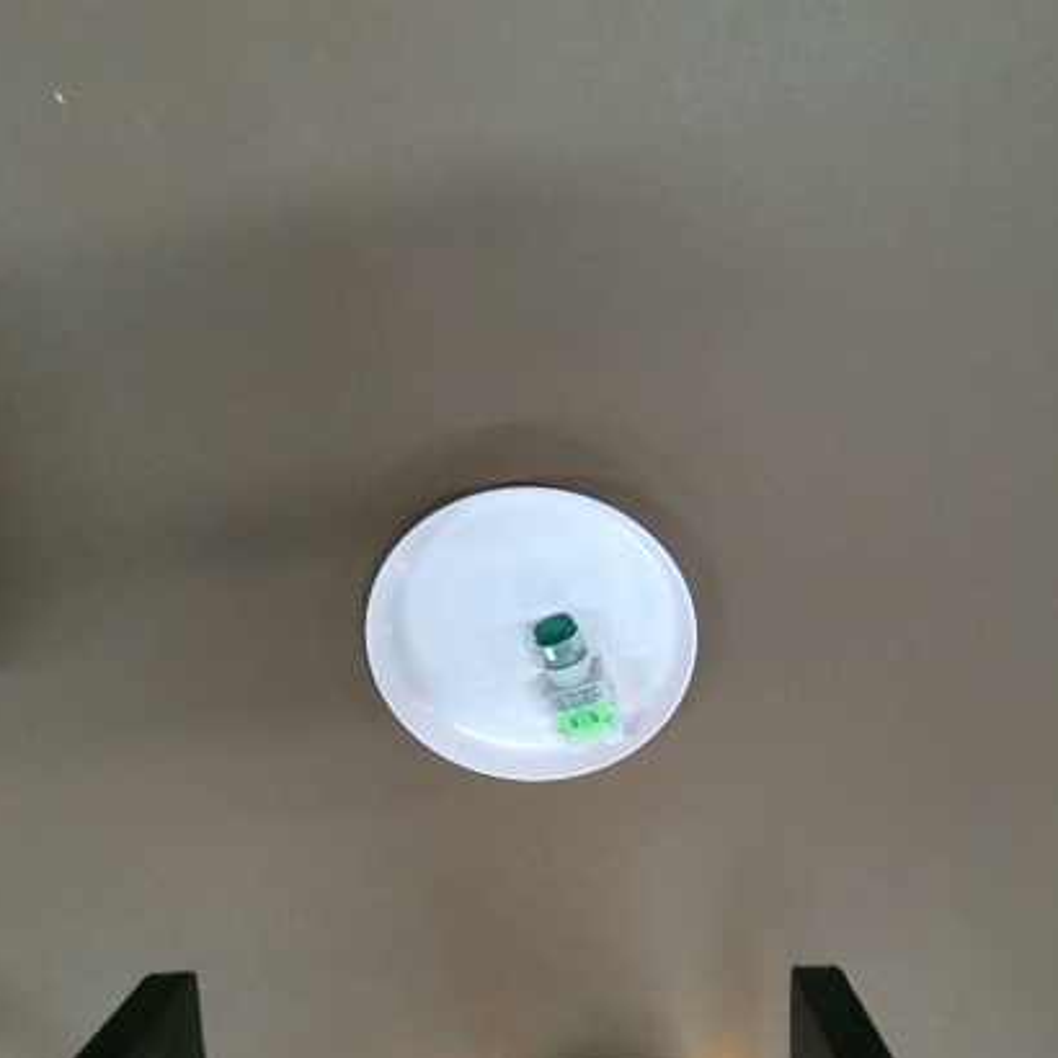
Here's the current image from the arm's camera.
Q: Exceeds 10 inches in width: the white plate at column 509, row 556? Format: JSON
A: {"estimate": false}
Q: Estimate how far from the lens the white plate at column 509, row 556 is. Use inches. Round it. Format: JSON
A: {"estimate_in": 22}
